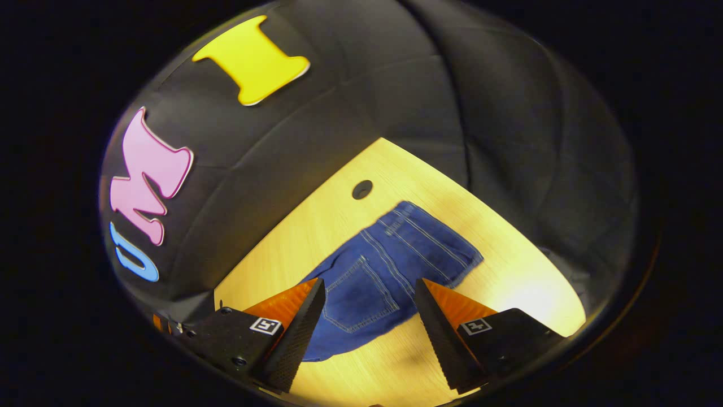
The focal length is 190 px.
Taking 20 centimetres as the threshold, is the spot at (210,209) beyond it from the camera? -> Yes.
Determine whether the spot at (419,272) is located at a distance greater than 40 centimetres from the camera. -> No.
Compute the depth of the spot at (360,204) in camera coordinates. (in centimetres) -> 32.9 centimetres.
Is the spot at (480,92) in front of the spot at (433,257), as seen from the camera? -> No.
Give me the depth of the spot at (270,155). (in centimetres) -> 35.6 centimetres.
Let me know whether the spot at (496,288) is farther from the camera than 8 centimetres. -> Yes.
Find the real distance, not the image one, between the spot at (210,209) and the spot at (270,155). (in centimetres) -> 23.6 centimetres.
